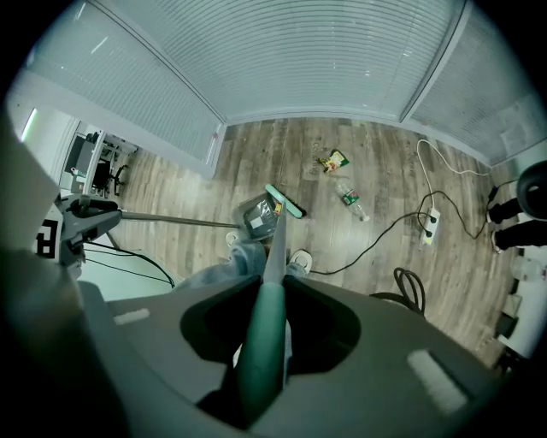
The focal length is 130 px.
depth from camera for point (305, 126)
I'd estimate 71.0 centimetres.
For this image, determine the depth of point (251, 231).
It's about 73.4 centimetres away.
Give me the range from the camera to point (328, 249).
The camera is 61.5 centimetres from point (328, 249).
